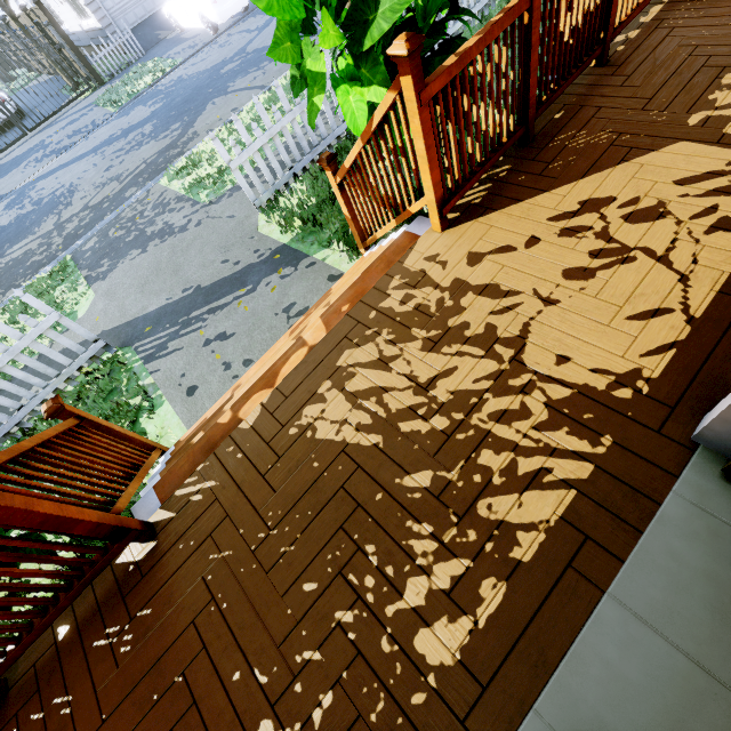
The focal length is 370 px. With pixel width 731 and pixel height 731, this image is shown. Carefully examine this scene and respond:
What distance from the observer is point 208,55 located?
12.0 metres

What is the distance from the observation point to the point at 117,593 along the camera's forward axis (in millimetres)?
2092

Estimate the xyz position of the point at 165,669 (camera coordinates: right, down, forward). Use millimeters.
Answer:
(-987, 1498, 1799)

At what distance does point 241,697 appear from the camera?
164cm

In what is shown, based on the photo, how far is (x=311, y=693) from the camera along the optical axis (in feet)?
5.12

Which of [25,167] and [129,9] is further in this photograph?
[129,9]

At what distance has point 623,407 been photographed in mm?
1735

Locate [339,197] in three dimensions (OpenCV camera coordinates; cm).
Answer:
(-24, -156, 339)

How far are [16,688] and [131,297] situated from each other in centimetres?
472

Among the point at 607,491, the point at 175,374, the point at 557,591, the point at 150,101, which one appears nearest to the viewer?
the point at 557,591

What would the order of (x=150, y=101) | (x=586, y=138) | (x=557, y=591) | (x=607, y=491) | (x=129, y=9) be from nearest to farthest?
(x=557, y=591) → (x=607, y=491) → (x=586, y=138) → (x=150, y=101) → (x=129, y=9)

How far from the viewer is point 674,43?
117 inches

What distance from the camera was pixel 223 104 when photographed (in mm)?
9016

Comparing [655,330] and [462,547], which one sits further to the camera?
[655,330]

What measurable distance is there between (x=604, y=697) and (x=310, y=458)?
1.57 metres

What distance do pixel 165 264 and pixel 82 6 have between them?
18002mm

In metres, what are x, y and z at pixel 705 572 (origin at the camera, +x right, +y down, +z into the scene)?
(1.26, 0.77, 1.36)

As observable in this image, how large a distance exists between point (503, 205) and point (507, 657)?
2669 millimetres

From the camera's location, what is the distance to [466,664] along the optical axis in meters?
1.45

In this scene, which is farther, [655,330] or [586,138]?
[586,138]

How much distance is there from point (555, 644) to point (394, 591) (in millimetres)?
649

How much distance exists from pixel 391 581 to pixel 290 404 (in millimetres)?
1183

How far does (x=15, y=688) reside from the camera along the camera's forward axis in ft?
6.56
